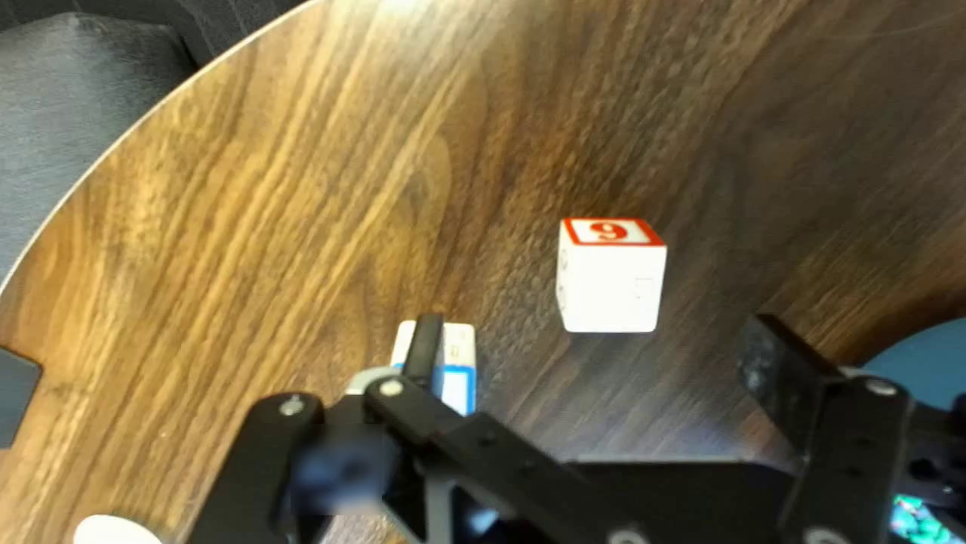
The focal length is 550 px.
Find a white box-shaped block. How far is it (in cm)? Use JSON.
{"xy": [612, 254], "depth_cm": 17.2}
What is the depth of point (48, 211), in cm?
83.2
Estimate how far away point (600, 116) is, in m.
0.185
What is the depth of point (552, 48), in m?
0.176
